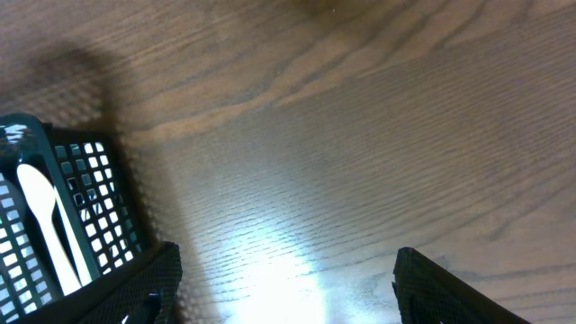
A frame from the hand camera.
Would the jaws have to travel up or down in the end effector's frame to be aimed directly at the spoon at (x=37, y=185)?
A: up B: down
B

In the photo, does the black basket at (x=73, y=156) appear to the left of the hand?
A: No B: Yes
B

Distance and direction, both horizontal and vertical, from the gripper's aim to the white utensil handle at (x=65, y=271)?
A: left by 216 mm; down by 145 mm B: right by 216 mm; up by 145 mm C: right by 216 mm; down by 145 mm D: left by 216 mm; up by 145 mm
A

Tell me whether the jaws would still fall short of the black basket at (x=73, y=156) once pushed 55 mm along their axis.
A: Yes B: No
A

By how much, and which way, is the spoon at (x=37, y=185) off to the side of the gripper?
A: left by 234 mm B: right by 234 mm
A

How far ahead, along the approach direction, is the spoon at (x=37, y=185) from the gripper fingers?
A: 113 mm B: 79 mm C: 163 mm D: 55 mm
C

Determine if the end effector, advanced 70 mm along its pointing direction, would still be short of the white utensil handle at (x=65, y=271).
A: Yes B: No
A

